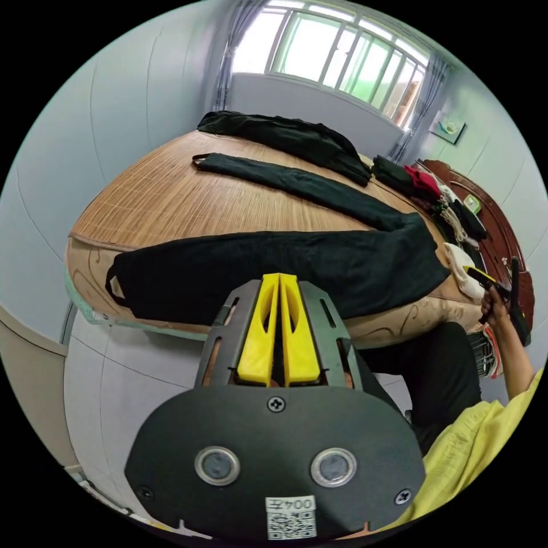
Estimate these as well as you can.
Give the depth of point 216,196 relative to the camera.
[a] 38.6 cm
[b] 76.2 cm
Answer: [a] 38.6 cm
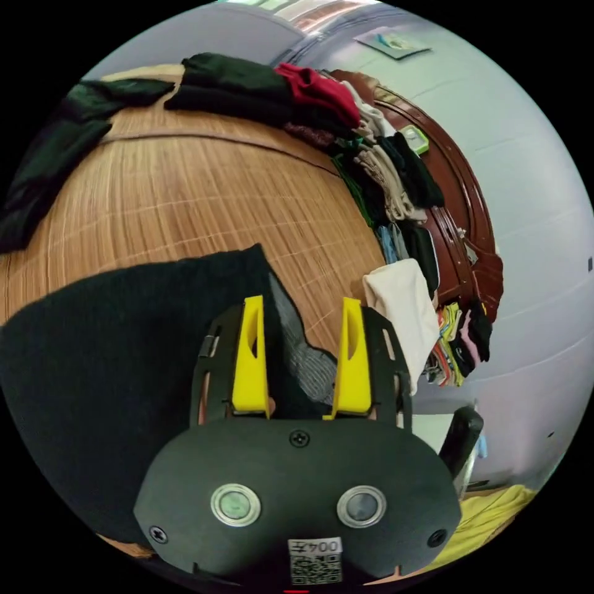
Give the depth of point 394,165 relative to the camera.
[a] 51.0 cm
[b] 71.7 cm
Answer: [a] 51.0 cm
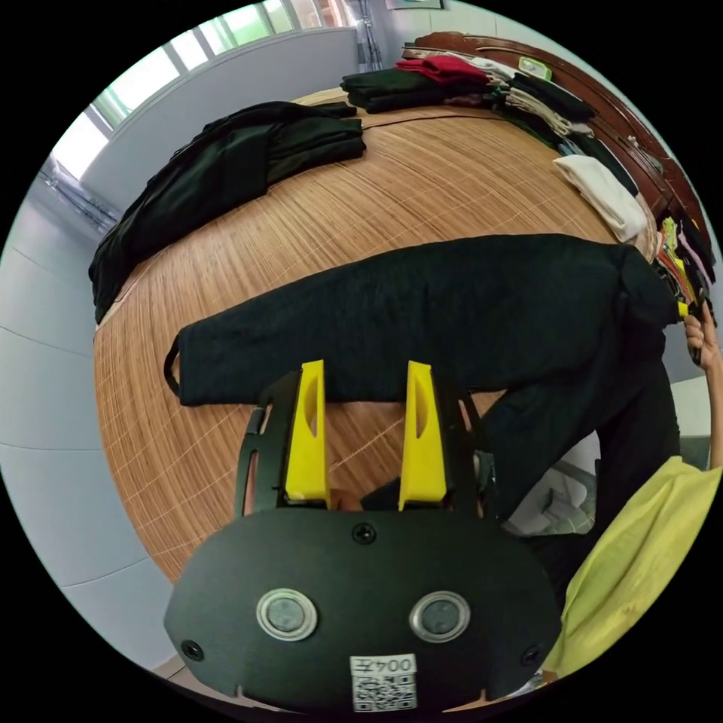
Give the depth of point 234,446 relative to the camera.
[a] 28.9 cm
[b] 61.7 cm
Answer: [a] 28.9 cm
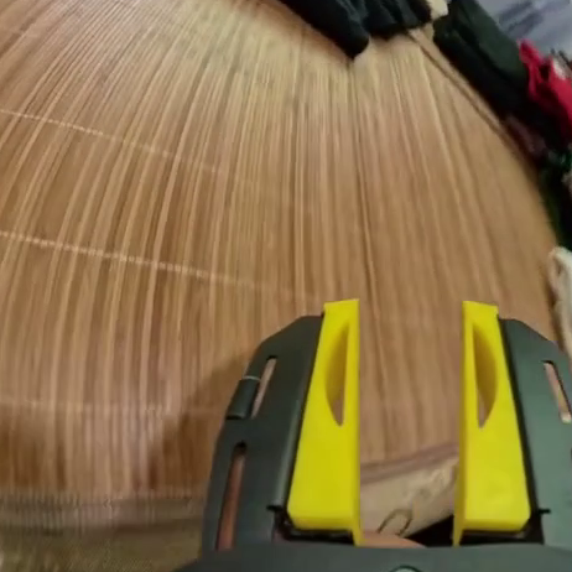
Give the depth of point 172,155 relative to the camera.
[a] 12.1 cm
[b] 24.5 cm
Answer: [b] 24.5 cm
